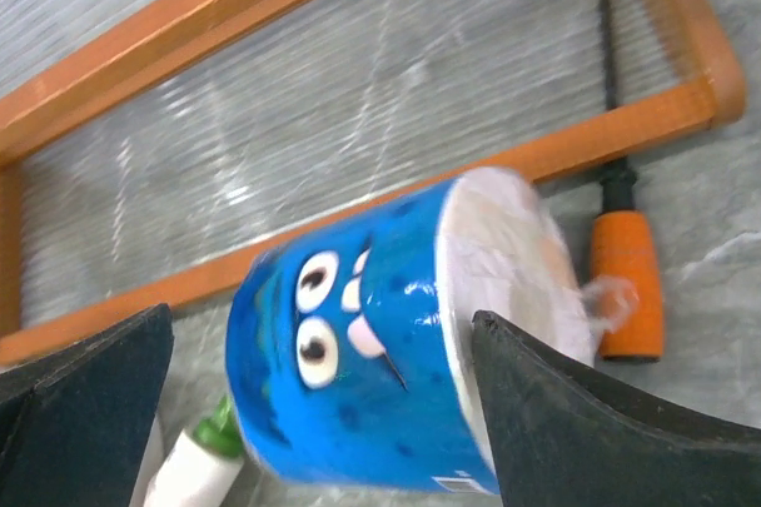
The orange handle near [622, 238]: left or right of the hand? Answer: Right.
tcp to the orange handle near [622, 238] along the approach axis, how far Answer: 2.8 in.
